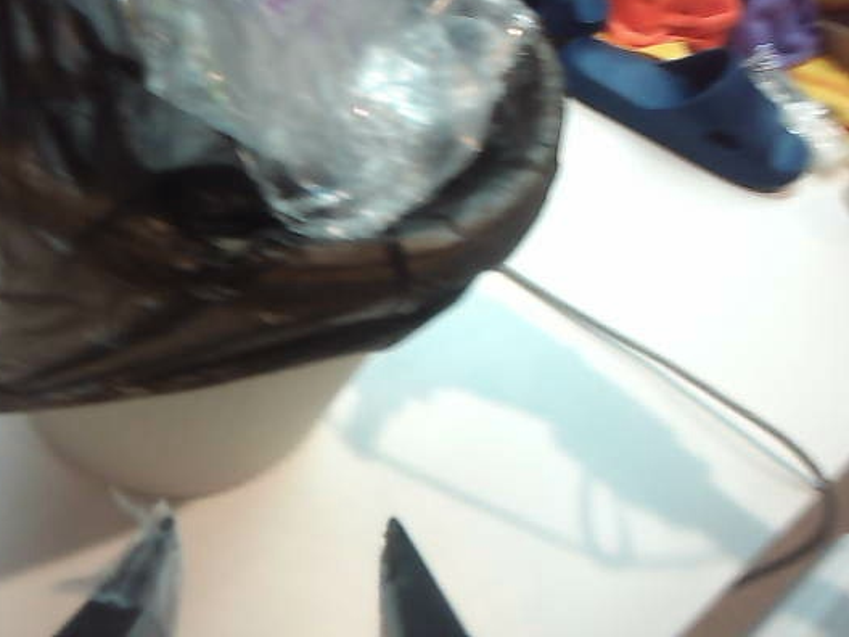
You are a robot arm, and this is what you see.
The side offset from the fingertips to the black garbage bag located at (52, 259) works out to 7 cm left.
